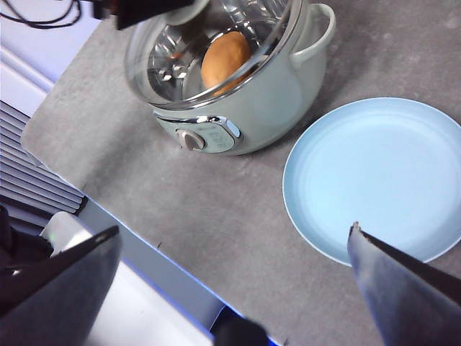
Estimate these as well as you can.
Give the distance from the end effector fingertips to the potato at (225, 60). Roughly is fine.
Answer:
About 13 in.
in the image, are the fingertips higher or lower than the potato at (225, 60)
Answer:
Lower.
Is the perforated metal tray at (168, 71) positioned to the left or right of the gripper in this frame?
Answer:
Left.
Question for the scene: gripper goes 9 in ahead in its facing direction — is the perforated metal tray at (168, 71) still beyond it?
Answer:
Yes.
